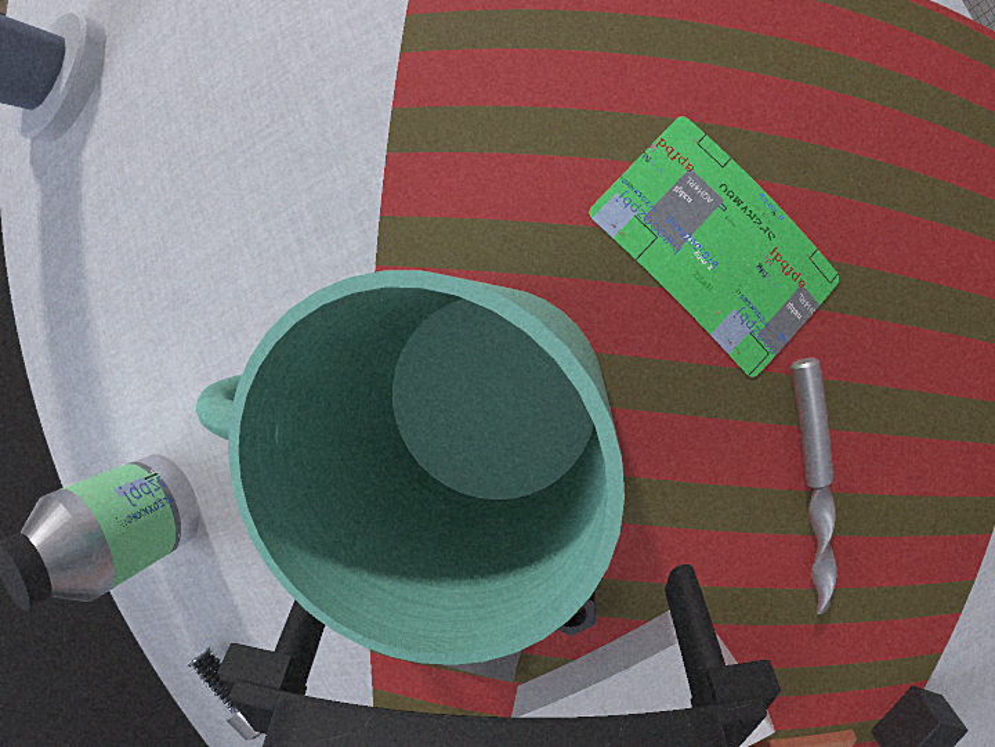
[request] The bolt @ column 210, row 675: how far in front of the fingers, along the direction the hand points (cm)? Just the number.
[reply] 1.3
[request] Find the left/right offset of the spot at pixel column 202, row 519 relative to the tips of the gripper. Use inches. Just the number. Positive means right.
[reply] -6.1
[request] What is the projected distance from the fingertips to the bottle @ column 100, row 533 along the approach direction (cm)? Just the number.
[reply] 0.6
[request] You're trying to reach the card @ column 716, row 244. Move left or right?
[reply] right
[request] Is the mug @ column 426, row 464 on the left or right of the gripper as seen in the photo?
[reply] left
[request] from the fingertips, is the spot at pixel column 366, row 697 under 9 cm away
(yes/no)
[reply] No
